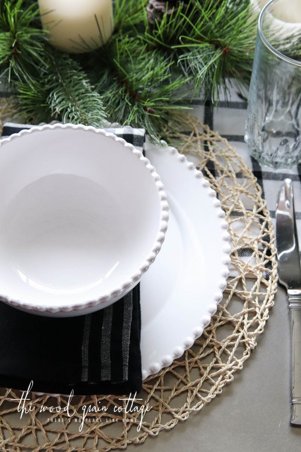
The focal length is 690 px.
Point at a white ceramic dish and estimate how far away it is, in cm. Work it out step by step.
Position in the image: (183, 264)
Opposite edges: (167, 365), (192, 163)
Size in pixels = sqrt((192 - 167)^2 + (365 - 163)^2) = 204 px
Physical size: about 20.5 cm
Depth = focal length * physical size / size in pixels = 690 * 20.5 / 204 = 69.3 cm
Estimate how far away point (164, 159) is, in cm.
76.1
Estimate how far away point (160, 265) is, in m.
0.700
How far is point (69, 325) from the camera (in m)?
0.651
